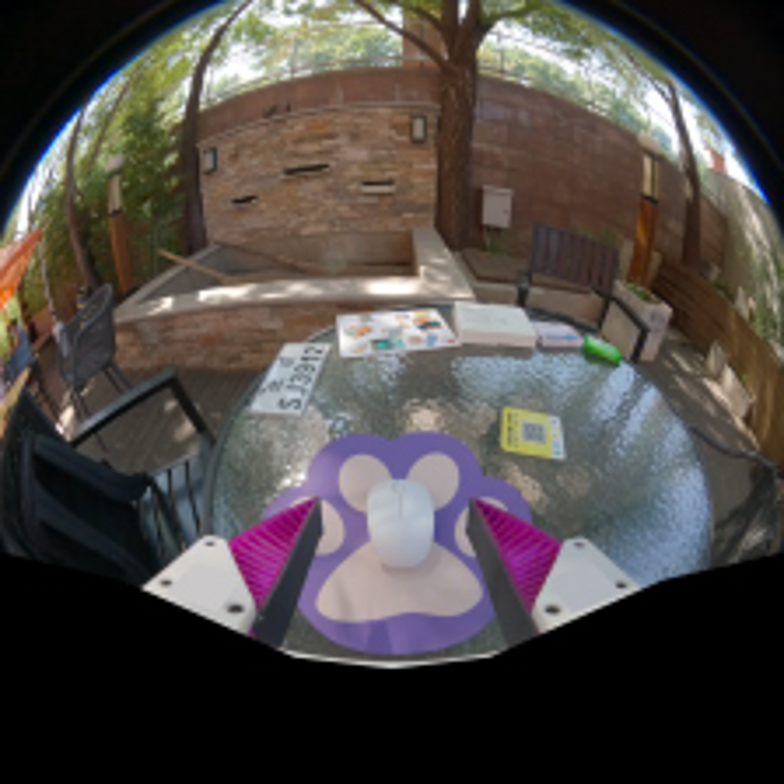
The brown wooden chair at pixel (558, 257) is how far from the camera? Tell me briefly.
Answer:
Estimated at 1231 mm.
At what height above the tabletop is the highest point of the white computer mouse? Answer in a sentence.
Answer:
It reaches 51 mm.
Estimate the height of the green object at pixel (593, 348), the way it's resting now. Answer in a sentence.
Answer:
I'd say 24 mm.
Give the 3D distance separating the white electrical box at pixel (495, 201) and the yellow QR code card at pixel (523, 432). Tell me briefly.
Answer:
Roughly 3157 mm in a straight line.
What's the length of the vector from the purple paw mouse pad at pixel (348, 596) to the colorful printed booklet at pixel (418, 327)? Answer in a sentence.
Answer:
It's about 480 mm.
